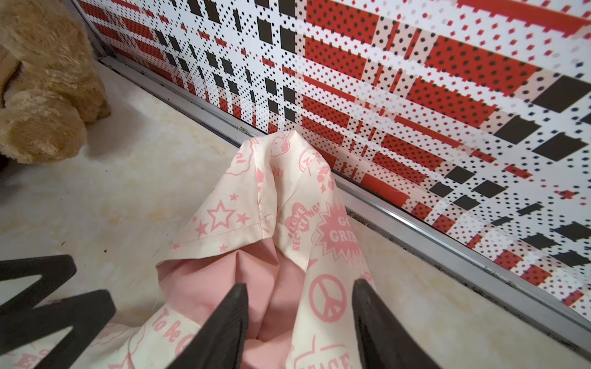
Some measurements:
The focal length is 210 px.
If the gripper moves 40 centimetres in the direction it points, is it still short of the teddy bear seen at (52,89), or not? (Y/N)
N
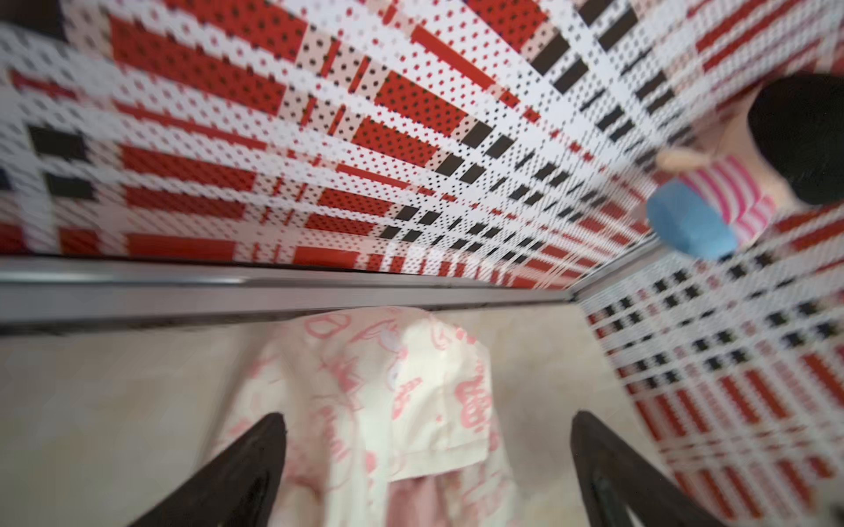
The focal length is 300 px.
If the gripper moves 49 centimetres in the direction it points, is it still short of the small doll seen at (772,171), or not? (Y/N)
N
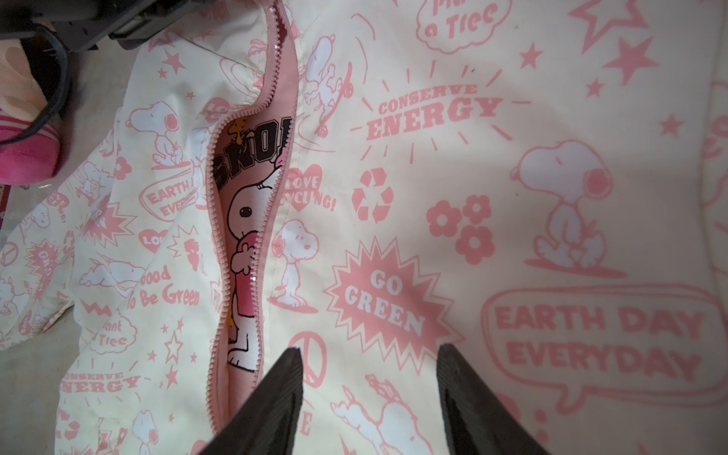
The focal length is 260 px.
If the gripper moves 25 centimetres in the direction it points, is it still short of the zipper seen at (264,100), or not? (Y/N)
N
